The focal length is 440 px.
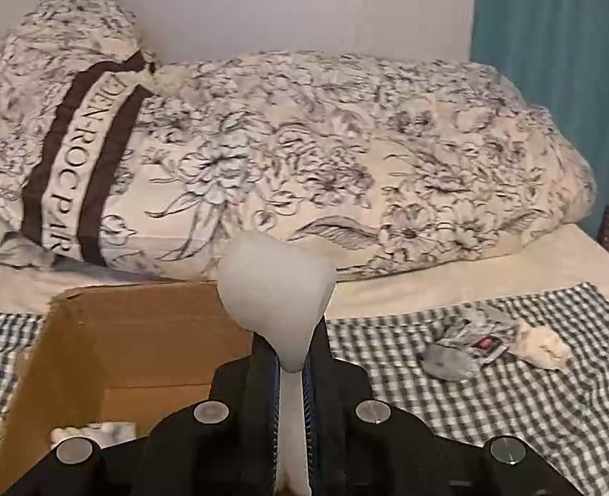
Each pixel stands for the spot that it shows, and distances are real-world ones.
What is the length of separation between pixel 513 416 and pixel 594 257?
455mm

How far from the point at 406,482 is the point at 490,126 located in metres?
0.855

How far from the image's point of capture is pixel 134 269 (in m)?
0.602

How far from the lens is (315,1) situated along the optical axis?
113.8 centimetres

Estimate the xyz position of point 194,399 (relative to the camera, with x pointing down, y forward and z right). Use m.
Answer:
(0.172, 0.468, -0.122)

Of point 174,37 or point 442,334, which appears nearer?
point 442,334

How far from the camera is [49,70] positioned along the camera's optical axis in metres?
0.637

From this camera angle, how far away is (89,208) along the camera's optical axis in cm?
55.3

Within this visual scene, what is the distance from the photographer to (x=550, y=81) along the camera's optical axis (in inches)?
53.24

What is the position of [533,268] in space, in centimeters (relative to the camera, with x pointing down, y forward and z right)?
(4.2, 70.9, 40.6)

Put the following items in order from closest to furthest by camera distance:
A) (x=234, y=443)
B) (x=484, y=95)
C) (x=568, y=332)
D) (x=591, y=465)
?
(x=234, y=443), (x=591, y=465), (x=568, y=332), (x=484, y=95)

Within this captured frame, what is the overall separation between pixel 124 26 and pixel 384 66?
0.582m

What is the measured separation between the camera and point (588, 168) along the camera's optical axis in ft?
2.859

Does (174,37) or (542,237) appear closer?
(542,237)

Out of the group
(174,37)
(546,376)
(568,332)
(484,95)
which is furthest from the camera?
(174,37)

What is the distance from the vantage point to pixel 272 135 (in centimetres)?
67.9

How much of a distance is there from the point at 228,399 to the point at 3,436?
27.7 cm

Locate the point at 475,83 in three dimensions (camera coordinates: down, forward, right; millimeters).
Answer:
(-357, 880, 384)

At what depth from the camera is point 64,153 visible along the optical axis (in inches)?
21.45

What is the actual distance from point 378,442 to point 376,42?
132.8 centimetres

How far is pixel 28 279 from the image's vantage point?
63.8 centimetres

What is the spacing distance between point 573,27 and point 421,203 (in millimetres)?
1210

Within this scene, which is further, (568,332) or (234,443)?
(568,332)
